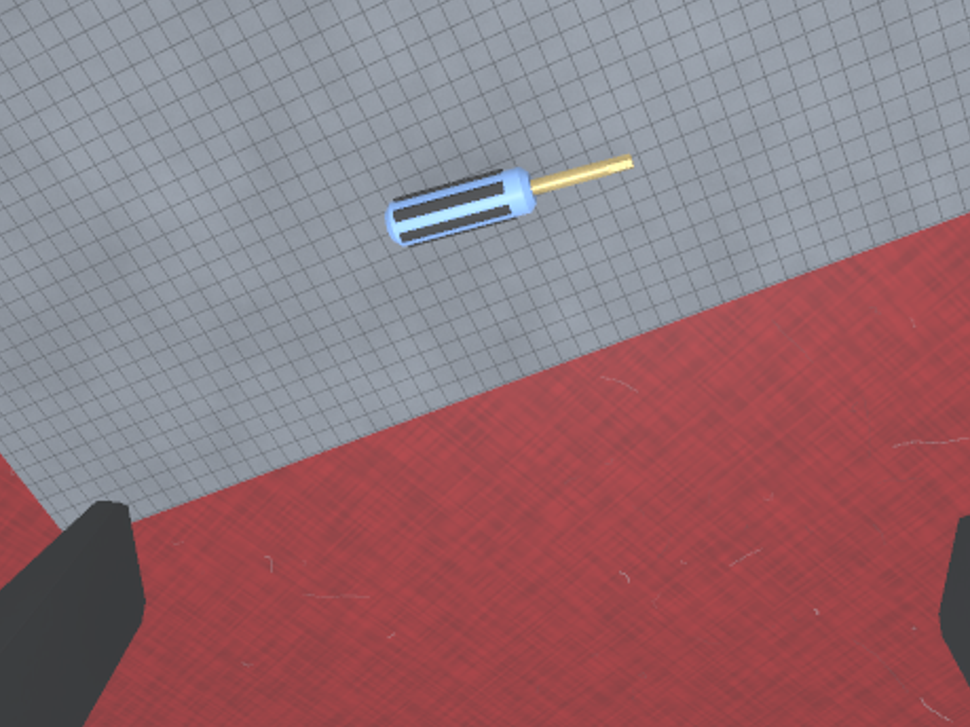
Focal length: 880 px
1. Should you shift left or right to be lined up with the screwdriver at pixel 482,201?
That's left.
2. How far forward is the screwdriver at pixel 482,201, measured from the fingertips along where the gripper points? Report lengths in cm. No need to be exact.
Still 25 centimetres.
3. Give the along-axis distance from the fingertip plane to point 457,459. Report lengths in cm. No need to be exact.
Point 457,459 is 28 centimetres ahead.
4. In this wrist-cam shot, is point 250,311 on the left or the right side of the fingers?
Easy: left.
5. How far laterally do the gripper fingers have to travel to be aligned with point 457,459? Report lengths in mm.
Close to 43 millimetres left.
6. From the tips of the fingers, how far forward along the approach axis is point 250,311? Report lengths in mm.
Point 250,311 is 280 millimetres ahead.
